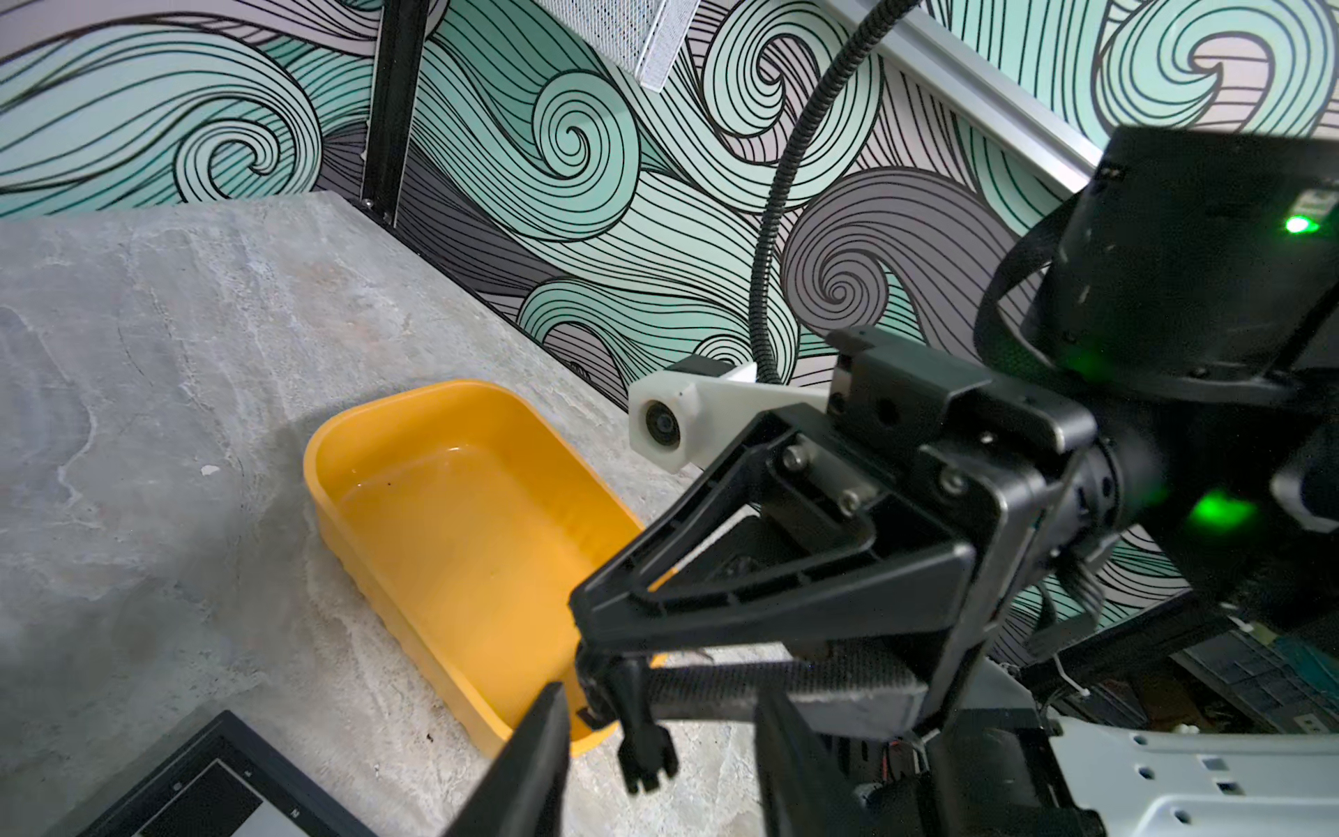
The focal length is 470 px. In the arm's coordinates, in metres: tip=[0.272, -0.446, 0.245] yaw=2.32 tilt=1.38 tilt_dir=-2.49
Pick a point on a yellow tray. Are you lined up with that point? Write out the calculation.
Yellow tray: at (377, 427)
Where the gripper would land, going straight down: (648, 708)
Gap right in the picture ≈ -0.126 m
Gap up in the picture ≈ 0.214 m
Picture right, in the arm's axes = (cos(yaw), sin(yaw)) = (cos(2.32), sin(2.32)) = (-0.681, 0.732)
Picture up, in the arm's axes = (-sin(yaw), cos(yaw)) = (-0.732, -0.681)
Move = gap right × picture right + gap up × picture up = -0.126 × (-0.681, 0.732) + 0.214 × (-0.732, -0.681) = (-0.071, -0.238) m
New position = tip + move = (0.272, -0.446) + (-0.071, -0.238) = (0.201, -0.684) m
Length of the move = √((-0.071)² + (-0.238)²) = 0.248 m
Lined up (within 0.02 m)? 0.248 ≥ 0.02, so no
